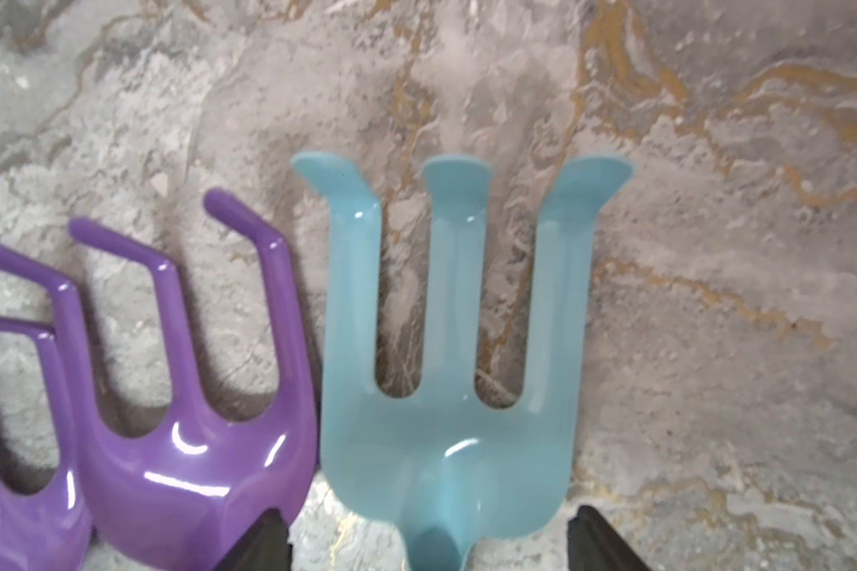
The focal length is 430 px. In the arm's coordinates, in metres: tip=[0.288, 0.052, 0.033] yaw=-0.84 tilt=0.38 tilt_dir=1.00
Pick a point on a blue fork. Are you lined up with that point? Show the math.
Blue fork: pixel (442, 390)
Where the gripper would land: (442, 490)
Offset right in the image ≈ 0.000 m
Offset up in the image ≈ 0.025 m
Image right, in the arm's axes = (cos(yaw), sin(yaw)) = (cos(-0.84), sin(-0.84)) = (0.667, -0.745)
Image up, in the arm's axes = (-sin(yaw), cos(yaw)) = (0.745, 0.667)
Move = offset right * image right + offset up * image up = 0.000 * (0.667, -0.745) + 0.025 * (0.745, 0.667) = (0.019, 0.017) m
New position = tip + move = (0.288, 0.052) + (0.019, 0.017) = (0.307, 0.069) m
Distance to move = sqrt(0.019^2 + 0.017^2) = 0.025 m
Lined up (within 0.02 m)? 0.025 >= 0.02, so no
